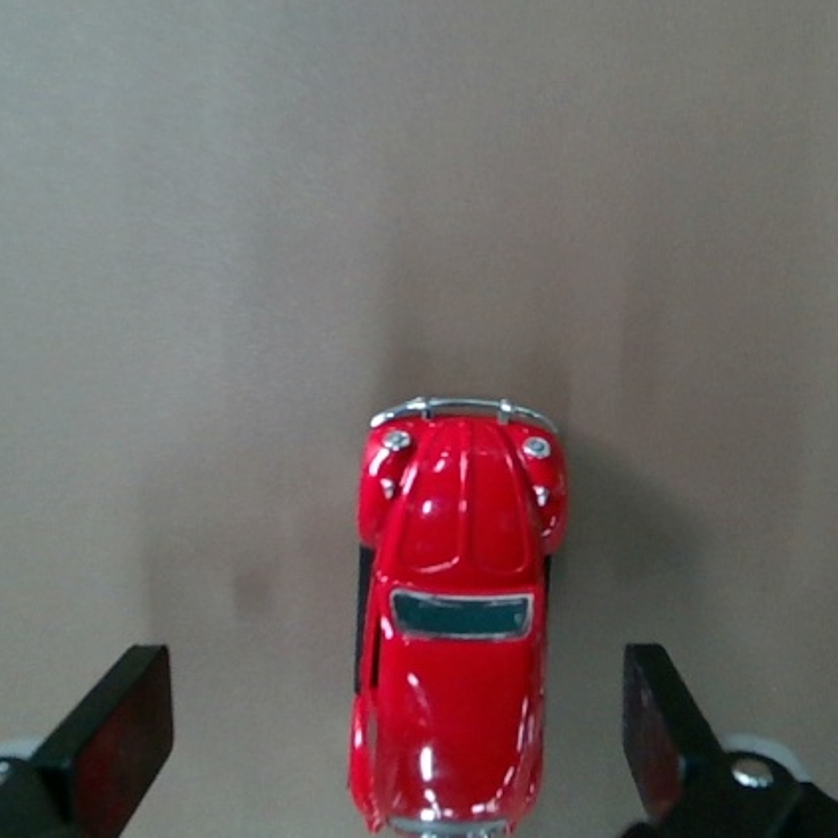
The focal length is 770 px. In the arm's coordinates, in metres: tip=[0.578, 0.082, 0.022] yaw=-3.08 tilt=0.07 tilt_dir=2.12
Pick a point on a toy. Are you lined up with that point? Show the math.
Toy: pixel (455, 630)
Going straight down, the gripper lands at: (398, 661)
Gap right in the picture ~ 0.012 m
Gap up in the picture ~ 0.013 m
Picture right, in the arm's axes = (cos(yaw), sin(yaw)) = (cos(-3.08), sin(-3.08)) = (-0.998, -0.062)
Picture up, in the arm's axes = (-sin(yaw), cos(yaw)) = (0.062, -0.998)
Move = gap right * picture right + gap up * picture up = 0.012 * (-0.998, -0.062) + 0.013 * (0.062, -0.998) = (-0.011, -0.014) m
New position = tip + move = (0.578, 0.082) + (-0.011, -0.014) = (0.567, 0.068) m
Length of the move = sqrt((-0.011)**2 + (-0.014)**2) = 0.018 m
Lined up (within 0.02 m)? 0.018 < 0.02, so yes
